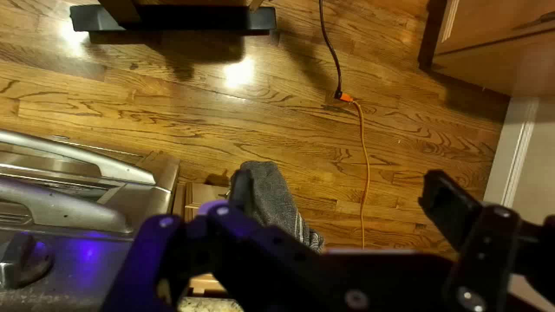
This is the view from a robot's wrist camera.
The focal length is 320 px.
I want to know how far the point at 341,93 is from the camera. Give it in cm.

135 cm

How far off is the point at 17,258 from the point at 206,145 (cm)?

100 cm

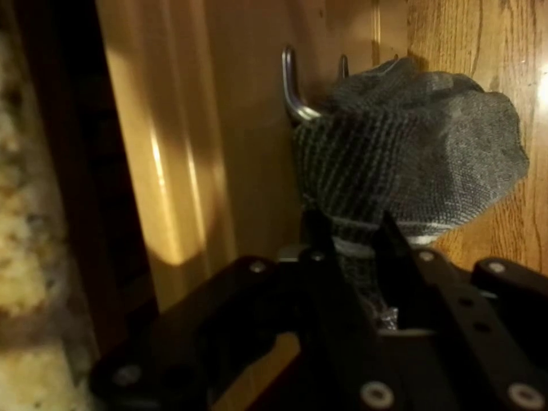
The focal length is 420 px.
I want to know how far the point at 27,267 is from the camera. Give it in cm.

8 cm

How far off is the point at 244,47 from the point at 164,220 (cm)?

6 cm

